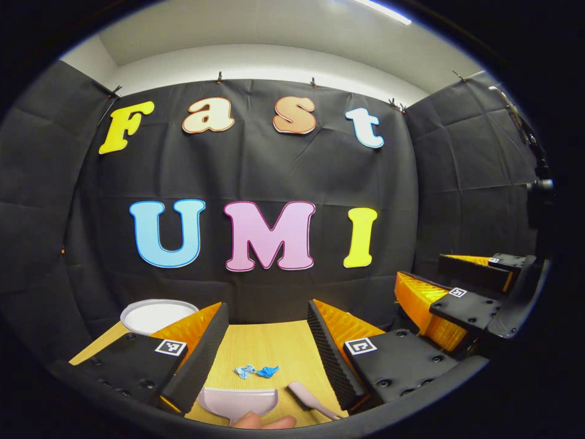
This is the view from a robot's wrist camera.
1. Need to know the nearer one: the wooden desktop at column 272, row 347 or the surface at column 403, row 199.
The wooden desktop at column 272, row 347
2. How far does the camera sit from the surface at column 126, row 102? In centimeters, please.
About 44.3 cm
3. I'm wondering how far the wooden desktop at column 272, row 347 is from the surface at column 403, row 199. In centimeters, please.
About 81.8 cm
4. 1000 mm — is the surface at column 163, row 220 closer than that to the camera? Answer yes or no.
Yes
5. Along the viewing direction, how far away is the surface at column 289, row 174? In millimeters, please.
About 619 mm
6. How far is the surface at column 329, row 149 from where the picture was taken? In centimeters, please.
About 65.3 cm
